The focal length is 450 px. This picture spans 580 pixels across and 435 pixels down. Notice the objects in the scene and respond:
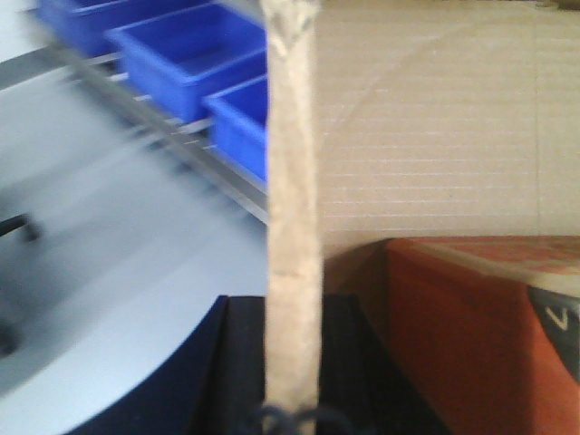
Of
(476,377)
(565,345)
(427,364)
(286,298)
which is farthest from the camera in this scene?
(427,364)

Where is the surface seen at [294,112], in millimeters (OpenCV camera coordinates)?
(3, -14, 75)

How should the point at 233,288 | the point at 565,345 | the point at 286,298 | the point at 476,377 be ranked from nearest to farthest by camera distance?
1. the point at 286,298
2. the point at 565,345
3. the point at 476,377
4. the point at 233,288

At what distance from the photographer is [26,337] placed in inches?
46.45

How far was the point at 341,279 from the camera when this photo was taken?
0.251 meters

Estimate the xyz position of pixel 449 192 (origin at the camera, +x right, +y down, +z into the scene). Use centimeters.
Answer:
(9.8, -0.3, 25.9)

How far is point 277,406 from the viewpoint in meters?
0.073

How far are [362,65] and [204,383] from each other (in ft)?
0.706

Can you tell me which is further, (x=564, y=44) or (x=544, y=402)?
(x=564, y=44)

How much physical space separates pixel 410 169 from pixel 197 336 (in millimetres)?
195

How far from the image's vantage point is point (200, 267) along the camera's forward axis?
1305 mm

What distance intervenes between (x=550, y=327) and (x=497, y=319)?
0.021 meters

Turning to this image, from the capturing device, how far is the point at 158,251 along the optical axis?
135.4 centimetres

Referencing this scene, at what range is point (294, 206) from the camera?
0.077 metres

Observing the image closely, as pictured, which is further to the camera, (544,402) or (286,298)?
(544,402)

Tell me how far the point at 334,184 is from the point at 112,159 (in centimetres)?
151.5

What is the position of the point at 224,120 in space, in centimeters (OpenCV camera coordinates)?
(-12.9, -18.2, 104.0)

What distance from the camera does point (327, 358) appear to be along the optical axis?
0.276 ft

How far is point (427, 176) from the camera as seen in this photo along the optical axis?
257 mm

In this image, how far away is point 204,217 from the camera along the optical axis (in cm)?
142.7

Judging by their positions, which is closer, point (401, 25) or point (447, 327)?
point (447, 327)

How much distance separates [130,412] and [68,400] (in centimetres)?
121.2

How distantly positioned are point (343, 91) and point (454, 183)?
83 mm
